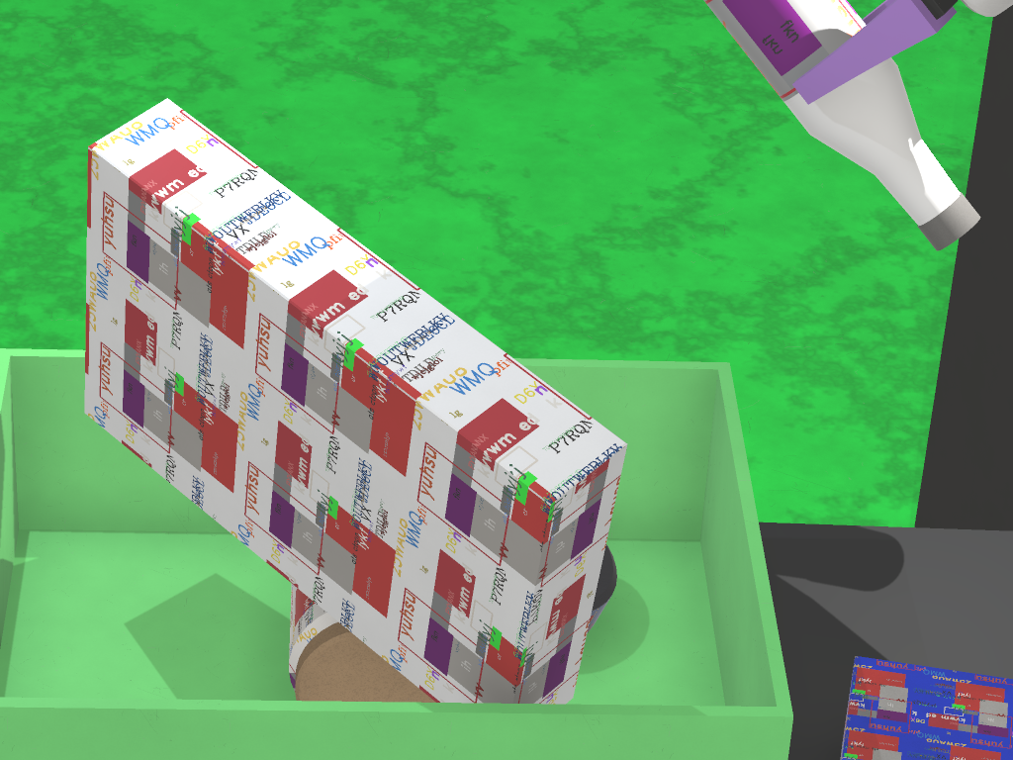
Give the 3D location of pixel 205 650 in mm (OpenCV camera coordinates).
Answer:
(-162, 145, 1633)

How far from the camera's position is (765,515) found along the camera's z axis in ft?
9.935

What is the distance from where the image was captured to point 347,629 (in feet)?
5.002

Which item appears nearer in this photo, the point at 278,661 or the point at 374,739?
the point at 374,739

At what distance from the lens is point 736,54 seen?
3840 millimetres

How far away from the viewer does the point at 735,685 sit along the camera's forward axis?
1.579m

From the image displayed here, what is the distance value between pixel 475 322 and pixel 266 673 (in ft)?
5.551

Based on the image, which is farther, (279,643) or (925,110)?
(925,110)

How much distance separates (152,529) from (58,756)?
30.6 centimetres

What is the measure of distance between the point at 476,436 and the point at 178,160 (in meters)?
0.216

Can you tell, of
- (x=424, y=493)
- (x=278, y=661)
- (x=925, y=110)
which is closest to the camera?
(x=424, y=493)

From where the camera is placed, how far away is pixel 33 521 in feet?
5.616

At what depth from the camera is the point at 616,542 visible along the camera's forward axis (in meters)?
1.731

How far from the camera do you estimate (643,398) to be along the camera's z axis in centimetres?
168.1

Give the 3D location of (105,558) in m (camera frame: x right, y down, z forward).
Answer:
(-0.223, 0.099, 1.696)

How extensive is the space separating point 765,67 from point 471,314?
1685 millimetres

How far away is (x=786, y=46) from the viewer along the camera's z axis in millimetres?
1619

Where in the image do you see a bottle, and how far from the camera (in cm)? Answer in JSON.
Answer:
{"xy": [851, 109], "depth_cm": 162.2}
